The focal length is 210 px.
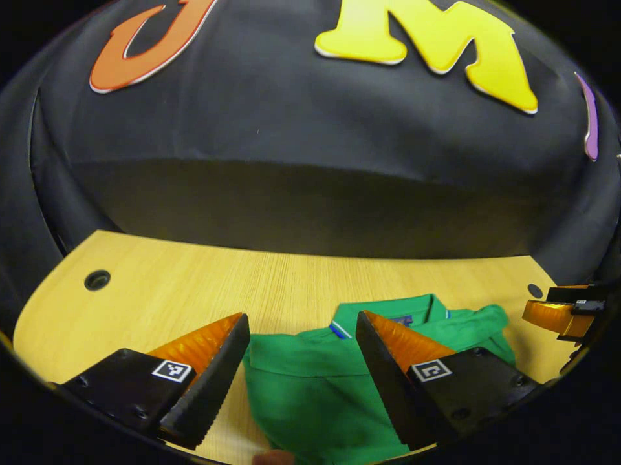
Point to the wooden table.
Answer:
(170, 290)

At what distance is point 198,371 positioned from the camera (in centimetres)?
7.0

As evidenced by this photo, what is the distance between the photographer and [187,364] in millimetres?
71

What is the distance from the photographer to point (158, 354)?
72 millimetres

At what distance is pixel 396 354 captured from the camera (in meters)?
0.090

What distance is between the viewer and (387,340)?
10.6cm

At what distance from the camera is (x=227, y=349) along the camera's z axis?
9.7 centimetres

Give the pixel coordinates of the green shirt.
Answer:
(312, 387)

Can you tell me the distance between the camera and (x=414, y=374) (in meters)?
0.064
